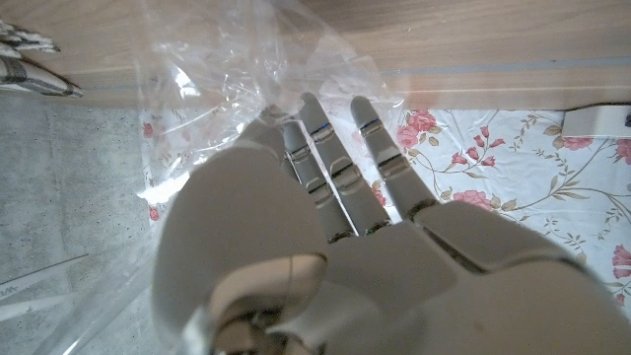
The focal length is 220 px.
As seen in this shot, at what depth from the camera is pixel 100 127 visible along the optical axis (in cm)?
80.8

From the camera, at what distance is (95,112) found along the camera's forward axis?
2.594ft

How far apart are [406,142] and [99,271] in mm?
1174

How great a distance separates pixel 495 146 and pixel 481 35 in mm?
385

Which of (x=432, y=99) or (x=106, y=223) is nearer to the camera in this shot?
(x=432, y=99)

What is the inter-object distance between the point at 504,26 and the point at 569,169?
44.6 centimetres

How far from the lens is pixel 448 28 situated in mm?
152

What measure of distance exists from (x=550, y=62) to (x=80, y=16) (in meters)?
0.394

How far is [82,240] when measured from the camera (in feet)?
2.604

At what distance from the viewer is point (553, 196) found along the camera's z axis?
0.423 meters

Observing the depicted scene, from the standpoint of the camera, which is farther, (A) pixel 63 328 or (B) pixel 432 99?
(A) pixel 63 328

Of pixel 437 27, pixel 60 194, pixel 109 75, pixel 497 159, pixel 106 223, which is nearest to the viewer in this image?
pixel 437 27

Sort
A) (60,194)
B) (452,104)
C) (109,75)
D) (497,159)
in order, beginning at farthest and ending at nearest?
(60,194), (497,159), (452,104), (109,75)

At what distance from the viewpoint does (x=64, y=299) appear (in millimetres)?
765

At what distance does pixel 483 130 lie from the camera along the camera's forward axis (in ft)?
1.485

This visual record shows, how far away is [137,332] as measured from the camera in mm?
1016

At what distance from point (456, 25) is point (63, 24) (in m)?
0.301

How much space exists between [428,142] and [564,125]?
220 mm

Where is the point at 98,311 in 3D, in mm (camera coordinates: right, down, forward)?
(-836, 462, 863)

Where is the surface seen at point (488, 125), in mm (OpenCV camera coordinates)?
(365, -108, 448)

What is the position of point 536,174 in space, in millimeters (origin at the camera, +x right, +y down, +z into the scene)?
(443, -17, 429)

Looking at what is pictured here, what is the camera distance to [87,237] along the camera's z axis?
806 millimetres

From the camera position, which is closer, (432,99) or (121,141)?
(432,99)
